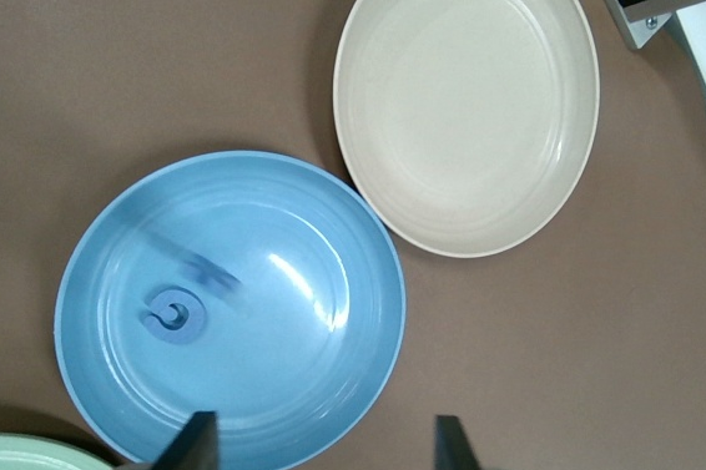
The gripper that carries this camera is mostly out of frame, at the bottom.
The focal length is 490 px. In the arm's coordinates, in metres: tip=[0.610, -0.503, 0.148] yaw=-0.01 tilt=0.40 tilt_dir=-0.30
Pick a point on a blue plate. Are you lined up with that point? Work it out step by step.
Blue plate: pixel (235, 289)
Going straight down, the gripper lands at: (251, 322)
Offset right in the image ≈ -0.008 m
Offset up in the image ≈ 0.022 m
Image right, in the arm's axes = (cos(yaw), sin(yaw)) = (cos(-0.01), sin(-0.01)) = (1.000, -0.010)
Image up, in the arm's axes = (-sin(yaw), cos(yaw)) = (0.010, 1.000)
Move = offset right × image right + offset up × image up = -0.008 × (1.000, -0.010) + 0.022 × (0.010, 1.000) = (-0.008, 0.022) m
New position = tip + move = (0.610, -0.503) + (-0.008, 0.022) = (0.602, -0.481) m
Length of the move = √((-0.008)² + 0.022²) = 0.023 m
Lined up (within 0.02 m)? 0.023 ≥ 0.02, so no
